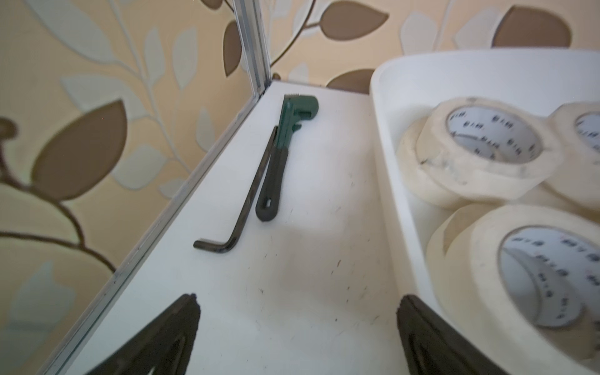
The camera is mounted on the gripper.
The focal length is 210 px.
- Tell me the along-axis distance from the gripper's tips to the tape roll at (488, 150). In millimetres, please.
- The tape roll at (488, 150) is 178 millimetres ahead.
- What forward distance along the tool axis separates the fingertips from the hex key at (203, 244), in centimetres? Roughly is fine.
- The hex key at (203, 244) is 12 centimetres ahead.
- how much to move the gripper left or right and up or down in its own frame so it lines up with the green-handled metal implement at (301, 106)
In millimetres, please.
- Move 4 millimetres to the right and 44 millimetres up.
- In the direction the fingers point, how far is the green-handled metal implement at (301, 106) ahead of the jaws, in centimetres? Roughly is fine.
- The green-handled metal implement at (301, 106): 29 centimetres.
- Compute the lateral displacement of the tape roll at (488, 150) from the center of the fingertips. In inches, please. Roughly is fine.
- Approximately 9 inches to the right.
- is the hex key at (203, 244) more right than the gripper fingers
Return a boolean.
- false
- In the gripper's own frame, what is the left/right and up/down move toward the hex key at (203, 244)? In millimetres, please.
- The alignment correction needed for the hex key at (203, 244) in the gripper's own frame is 106 millimetres to the left and 69 millimetres down.
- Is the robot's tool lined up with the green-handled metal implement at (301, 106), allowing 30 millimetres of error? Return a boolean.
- false
